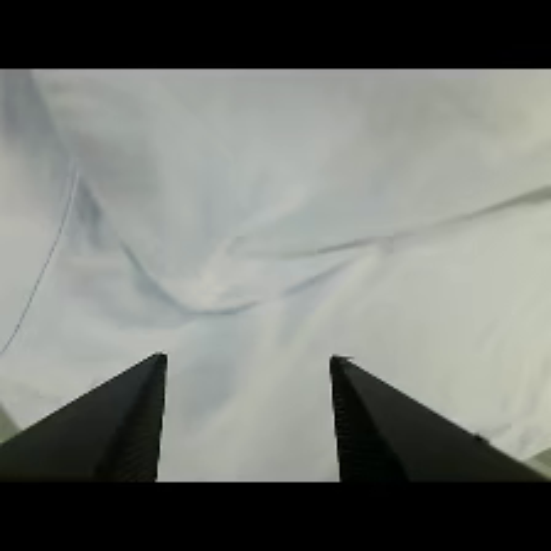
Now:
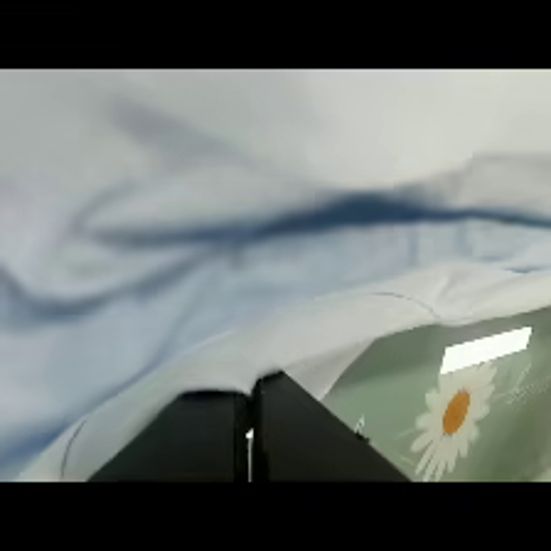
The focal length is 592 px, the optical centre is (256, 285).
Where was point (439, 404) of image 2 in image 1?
out of view
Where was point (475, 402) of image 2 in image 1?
out of view
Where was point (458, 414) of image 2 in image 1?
out of view
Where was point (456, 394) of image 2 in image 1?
out of view
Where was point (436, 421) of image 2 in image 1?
out of view
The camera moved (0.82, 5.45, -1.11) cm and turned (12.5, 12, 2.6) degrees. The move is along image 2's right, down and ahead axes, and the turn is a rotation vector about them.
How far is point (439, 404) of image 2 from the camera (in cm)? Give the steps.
Match in image 1: out of view, so can't triangulate
Estimated depth ≈ 46.4 cm
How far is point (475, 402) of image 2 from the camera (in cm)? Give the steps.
Match in image 1: out of view, so can't triangulate
Estimated depth ≈ 50.5 cm
